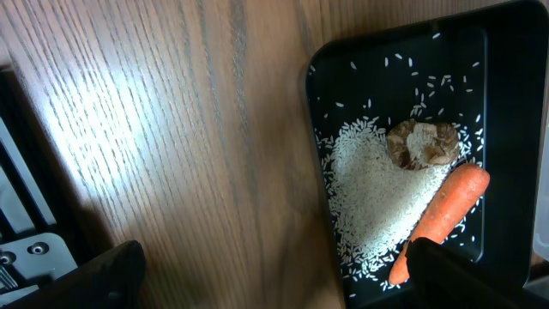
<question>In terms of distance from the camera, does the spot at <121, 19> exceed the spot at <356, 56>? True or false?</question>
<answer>false</answer>
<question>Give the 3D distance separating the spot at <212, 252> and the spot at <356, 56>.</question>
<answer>199 mm</answer>
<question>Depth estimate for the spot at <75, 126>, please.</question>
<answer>190 mm</answer>
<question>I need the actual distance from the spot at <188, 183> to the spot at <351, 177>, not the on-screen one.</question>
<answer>135 mm</answer>
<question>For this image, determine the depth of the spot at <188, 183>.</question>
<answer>217 mm</answer>
